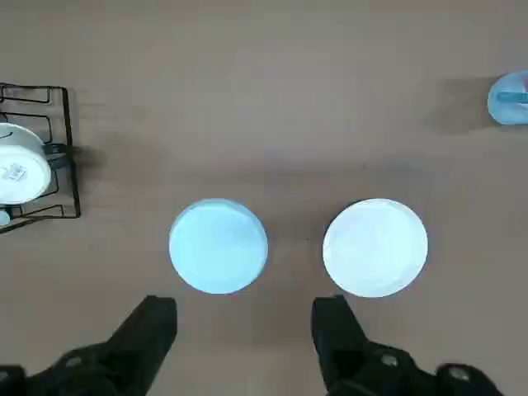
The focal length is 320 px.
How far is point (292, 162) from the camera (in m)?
0.557
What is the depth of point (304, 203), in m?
0.571
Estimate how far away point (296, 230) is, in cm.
58.1
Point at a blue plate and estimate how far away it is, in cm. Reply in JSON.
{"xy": [219, 246], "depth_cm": 54.5}
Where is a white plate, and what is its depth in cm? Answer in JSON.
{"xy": [376, 246], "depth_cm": 57.2}
